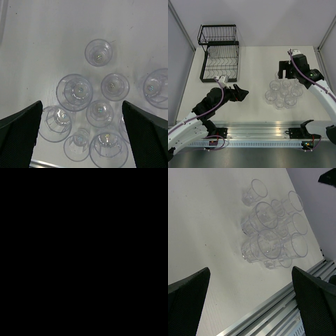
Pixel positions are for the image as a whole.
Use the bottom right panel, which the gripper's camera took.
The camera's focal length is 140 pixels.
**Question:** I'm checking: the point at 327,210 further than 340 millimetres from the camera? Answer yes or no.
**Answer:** yes

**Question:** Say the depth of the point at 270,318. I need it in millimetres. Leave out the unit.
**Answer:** 403

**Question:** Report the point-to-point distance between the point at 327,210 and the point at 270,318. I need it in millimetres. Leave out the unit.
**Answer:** 596

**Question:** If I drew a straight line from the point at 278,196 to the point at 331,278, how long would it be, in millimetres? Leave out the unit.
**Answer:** 389

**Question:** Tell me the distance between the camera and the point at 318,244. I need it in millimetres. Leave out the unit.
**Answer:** 699

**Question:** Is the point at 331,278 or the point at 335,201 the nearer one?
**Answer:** point at 331,278

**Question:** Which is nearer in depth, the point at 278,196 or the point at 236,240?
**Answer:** point at 236,240

